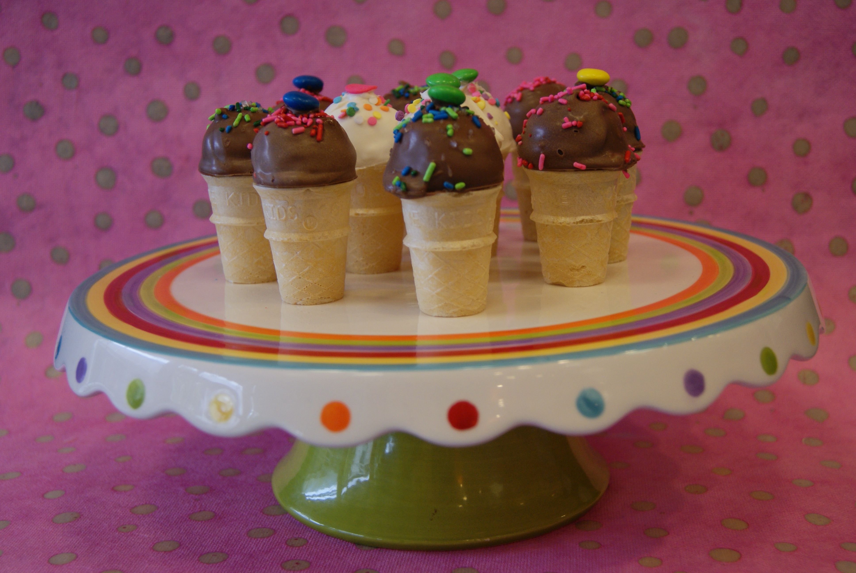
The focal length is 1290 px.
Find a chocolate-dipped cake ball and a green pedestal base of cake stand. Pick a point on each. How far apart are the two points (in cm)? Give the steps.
Chocolate-dipped cake ball: at (442, 151), depth ≈ 43.7 cm
Green pedestal base of cake stand: at (442, 488), depth ≈ 50.7 cm
Difference across the image ≈ 12.6 cm
Depth difference = 50.7 - 43.7 = 7.0 cm
Distance = √(difference across the image² + depth difference²) = √(12.6² + 7.0²) = 14.4 cm
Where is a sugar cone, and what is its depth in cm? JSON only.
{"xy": [451, 250], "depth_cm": 45.1}
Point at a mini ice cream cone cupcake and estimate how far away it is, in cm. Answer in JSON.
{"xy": [447, 199], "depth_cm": 44.0}
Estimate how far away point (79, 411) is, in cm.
68.6
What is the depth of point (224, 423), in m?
0.411
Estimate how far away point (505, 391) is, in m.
0.403
